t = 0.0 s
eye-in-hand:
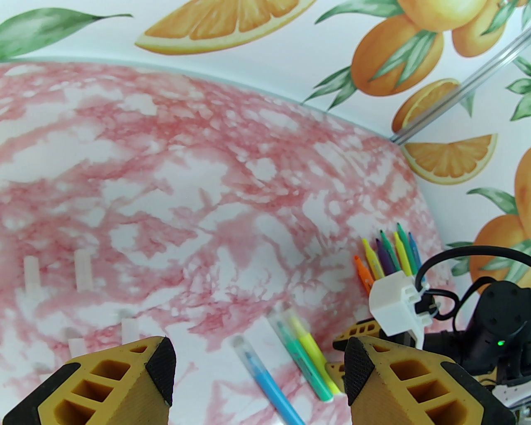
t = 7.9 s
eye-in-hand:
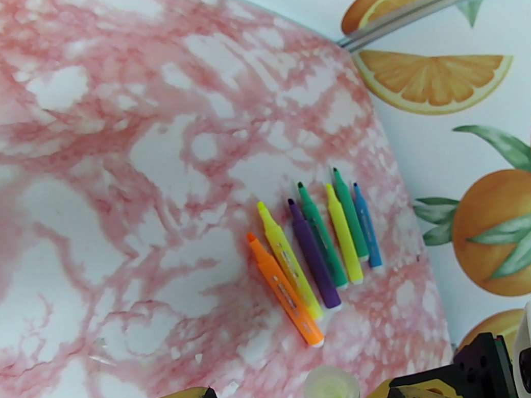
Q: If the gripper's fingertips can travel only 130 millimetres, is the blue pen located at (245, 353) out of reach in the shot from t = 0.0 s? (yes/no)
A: yes
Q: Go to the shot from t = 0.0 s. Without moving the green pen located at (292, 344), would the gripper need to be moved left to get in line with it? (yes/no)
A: no
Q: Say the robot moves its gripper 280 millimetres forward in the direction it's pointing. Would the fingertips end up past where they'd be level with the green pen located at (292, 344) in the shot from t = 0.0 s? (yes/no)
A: yes
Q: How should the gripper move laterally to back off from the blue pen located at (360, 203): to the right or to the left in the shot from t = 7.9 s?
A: left
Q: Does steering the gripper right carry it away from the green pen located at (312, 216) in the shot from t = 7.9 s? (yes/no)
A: no
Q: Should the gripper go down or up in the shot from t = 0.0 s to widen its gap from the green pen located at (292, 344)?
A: up
